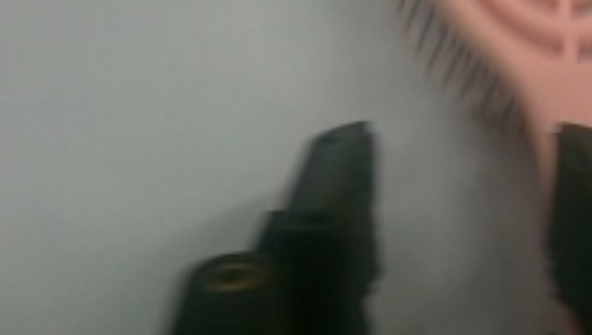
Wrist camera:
Work out how far the point at (480, 249) is from the camera's viewpoint. 13.1 cm
Which is the more distant of the point at (223, 27) and the point at (38, 249)? the point at (223, 27)
How much is the distance from the point at (125, 168) to the point at (223, 27)? 4.5 cm
